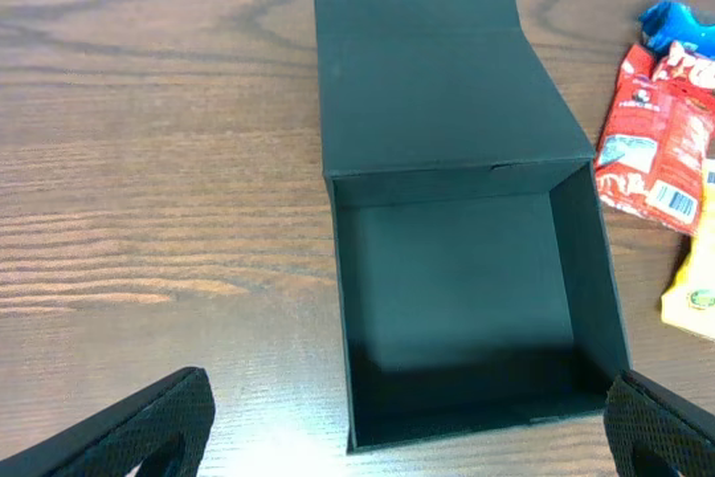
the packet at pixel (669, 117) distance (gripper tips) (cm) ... 41
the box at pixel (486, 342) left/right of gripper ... right
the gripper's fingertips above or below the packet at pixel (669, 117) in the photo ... below
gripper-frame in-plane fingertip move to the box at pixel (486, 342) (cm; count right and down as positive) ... (7, 17)
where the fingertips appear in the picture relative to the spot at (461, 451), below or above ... above
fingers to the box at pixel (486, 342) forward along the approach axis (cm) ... 22
